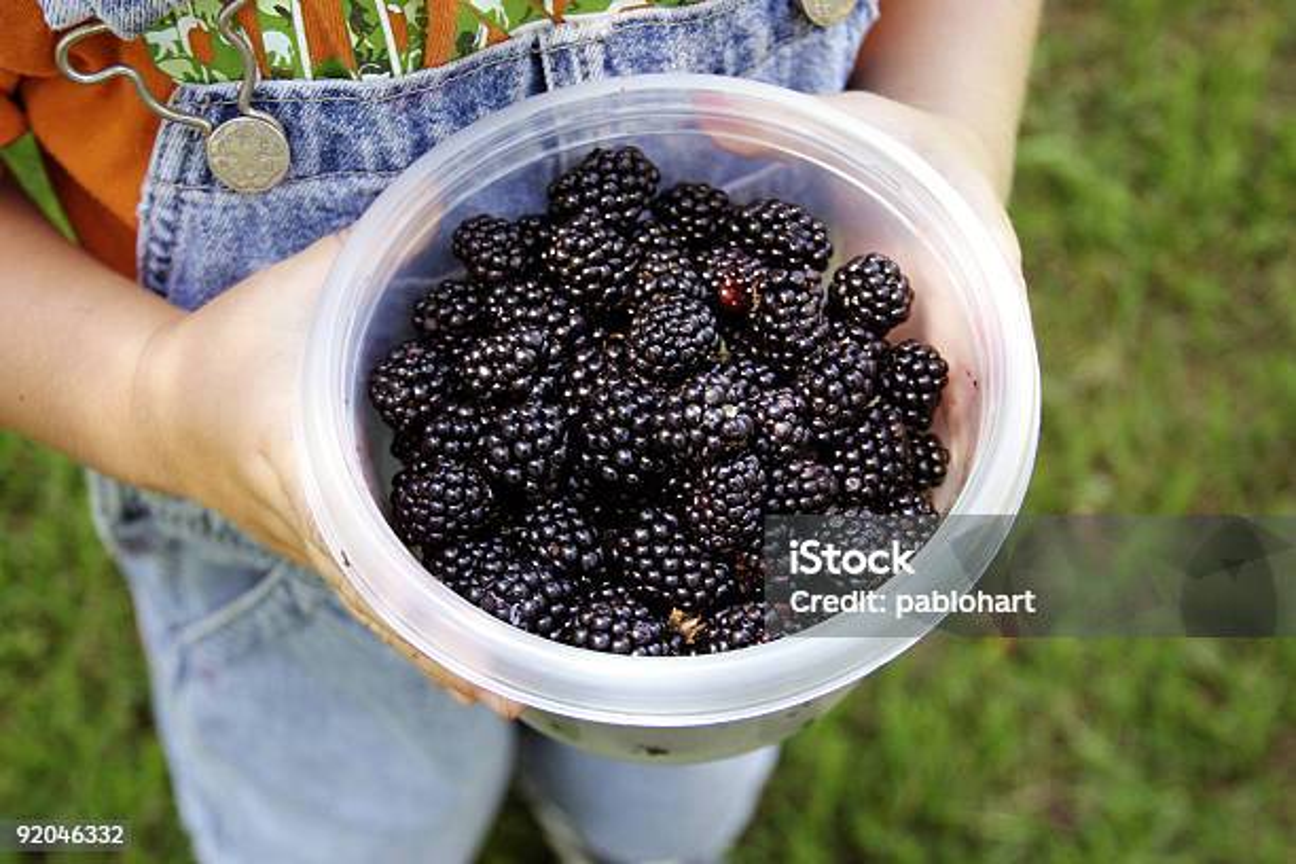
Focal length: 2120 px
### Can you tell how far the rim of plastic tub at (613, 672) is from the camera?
approx. 41.1 centimeters

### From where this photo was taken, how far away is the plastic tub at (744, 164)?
approx. 49.3 centimeters

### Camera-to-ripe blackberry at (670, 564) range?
approx. 44.9 centimeters

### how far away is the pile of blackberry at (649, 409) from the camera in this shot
approx. 45.4 centimeters

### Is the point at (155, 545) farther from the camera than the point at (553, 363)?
yes

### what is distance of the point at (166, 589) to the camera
approx. 55.0 centimeters

